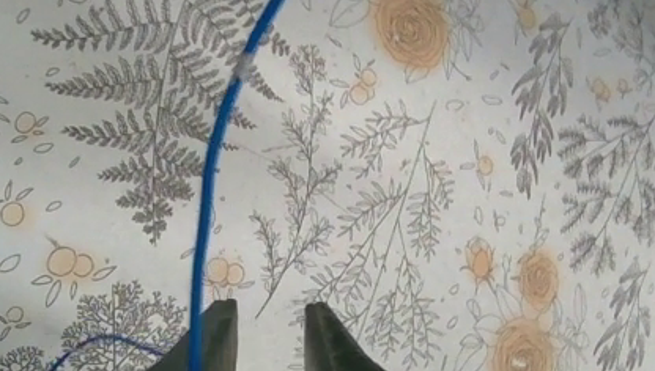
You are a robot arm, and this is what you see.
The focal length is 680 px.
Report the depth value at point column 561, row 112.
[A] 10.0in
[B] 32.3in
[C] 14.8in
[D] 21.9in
C
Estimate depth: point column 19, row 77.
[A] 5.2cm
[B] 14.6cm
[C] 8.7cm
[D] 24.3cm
D
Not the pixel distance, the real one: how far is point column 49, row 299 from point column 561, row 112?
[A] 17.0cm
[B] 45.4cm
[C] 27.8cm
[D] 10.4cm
C
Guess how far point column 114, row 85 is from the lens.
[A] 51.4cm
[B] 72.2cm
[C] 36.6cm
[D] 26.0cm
D
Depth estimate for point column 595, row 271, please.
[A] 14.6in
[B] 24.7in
A
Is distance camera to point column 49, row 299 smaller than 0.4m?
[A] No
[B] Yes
B
